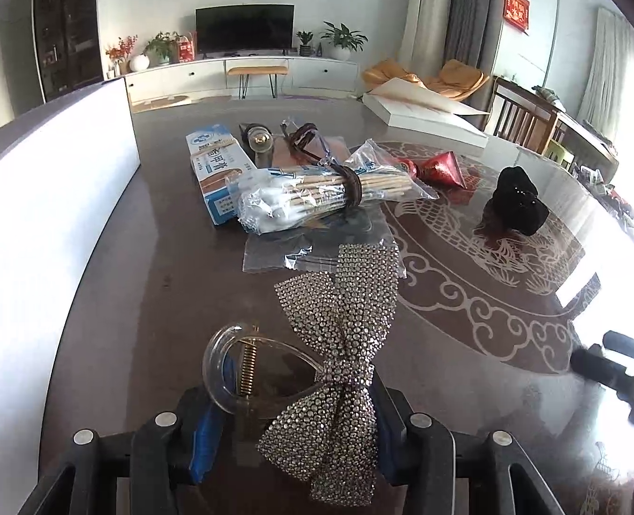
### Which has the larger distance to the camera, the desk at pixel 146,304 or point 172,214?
Point 172,214.

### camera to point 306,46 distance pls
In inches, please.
87.5 in.

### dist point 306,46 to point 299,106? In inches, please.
98.6 in.

